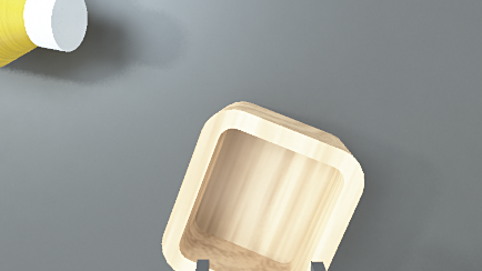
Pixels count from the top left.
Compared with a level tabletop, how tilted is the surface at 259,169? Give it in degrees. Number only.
0
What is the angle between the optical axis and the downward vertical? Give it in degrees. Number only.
12
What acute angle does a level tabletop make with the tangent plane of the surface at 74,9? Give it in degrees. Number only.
90
